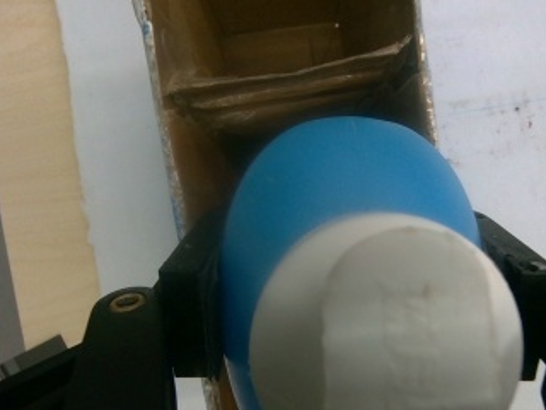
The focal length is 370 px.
Of pixel (7, 45) and the white cap at (406, 316), the camera is closer to the white cap at (406, 316).
In terms of distance to the camera, between pixel (14, 347) and pixel (24, 98) the larger belongs to pixel (14, 347).
In this image, the depth of pixel (110, 96) is roughly 12.9 inches.
